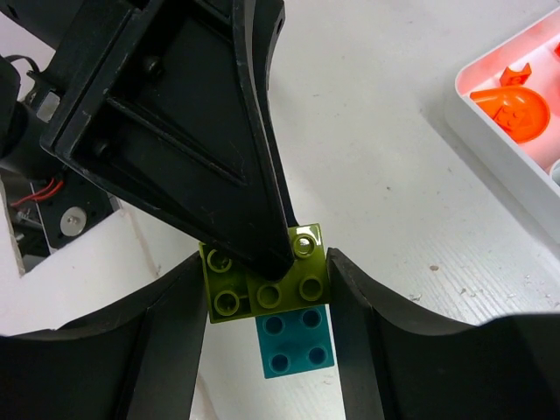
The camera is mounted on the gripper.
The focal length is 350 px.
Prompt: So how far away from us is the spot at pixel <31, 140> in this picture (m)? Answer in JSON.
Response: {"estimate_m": 0.309}

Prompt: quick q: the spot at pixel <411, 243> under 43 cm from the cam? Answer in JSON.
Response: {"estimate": true}

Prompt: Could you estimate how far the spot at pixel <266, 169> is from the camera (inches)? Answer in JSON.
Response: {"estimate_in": 4.6}

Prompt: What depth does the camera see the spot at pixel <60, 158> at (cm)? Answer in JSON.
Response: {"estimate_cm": 10.2}

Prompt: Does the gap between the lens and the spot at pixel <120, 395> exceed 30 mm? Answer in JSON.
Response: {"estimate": true}

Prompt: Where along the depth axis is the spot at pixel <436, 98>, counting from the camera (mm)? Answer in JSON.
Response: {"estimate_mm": 289}

